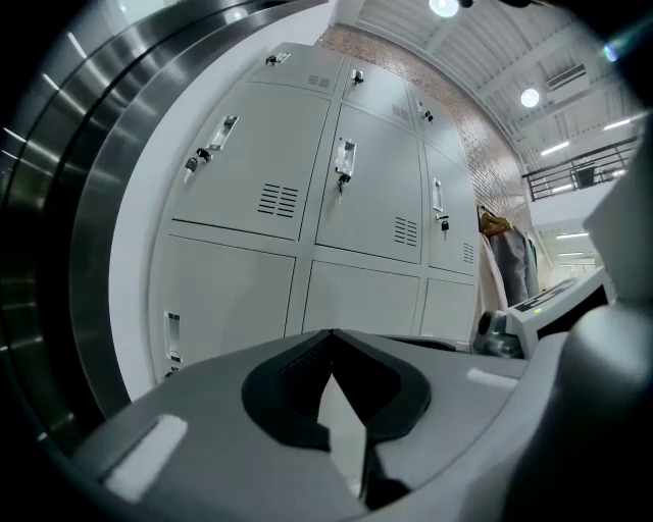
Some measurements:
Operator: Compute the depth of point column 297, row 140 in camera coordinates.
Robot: 28.5 cm
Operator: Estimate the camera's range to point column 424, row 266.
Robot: 34.1 cm
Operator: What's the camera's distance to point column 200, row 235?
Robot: 23.3 cm
